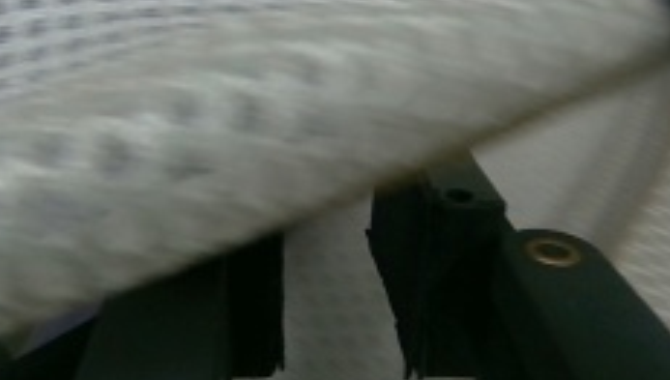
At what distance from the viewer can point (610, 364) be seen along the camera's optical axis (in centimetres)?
5.5

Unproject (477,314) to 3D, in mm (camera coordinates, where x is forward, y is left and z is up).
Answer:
(79, -17, -15)

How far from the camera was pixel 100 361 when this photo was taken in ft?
0.177

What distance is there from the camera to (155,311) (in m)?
0.061

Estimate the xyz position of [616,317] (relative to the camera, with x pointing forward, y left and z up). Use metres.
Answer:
(0.062, -0.026, -0.012)

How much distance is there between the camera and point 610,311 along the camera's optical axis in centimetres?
6.2

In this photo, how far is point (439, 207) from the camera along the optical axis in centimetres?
7.4

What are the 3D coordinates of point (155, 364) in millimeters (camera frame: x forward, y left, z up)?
(54, 16, -15)

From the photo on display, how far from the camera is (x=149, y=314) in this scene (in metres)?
0.061

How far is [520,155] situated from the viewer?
6.12 inches

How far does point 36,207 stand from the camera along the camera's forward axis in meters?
0.054

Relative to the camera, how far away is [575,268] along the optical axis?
0.229 feet

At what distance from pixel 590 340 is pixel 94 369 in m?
0.044
